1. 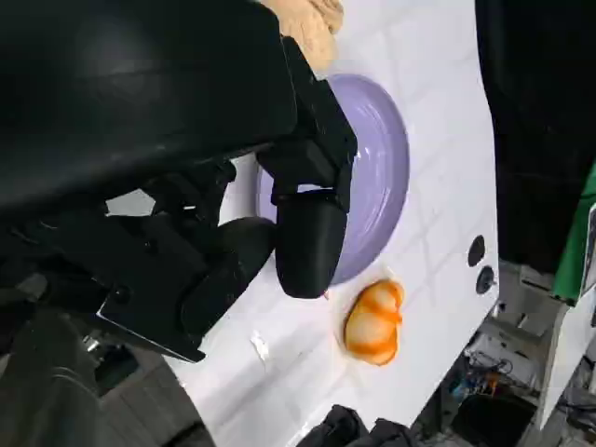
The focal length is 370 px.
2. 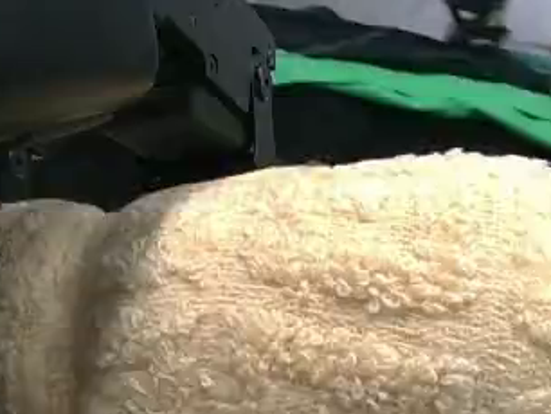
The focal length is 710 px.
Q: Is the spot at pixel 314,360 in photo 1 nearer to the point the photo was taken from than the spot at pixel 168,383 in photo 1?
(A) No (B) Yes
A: B
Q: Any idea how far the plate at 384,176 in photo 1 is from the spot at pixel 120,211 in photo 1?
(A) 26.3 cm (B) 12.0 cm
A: A
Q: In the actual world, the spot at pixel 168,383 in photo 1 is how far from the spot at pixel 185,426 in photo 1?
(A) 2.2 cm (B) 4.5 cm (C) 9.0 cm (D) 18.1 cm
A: D
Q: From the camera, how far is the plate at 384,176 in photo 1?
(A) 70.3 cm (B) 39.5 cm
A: B
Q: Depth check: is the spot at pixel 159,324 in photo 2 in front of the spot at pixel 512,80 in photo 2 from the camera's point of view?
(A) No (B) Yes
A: B
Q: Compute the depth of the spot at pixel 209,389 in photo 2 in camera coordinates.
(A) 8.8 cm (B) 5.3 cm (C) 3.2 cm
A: A
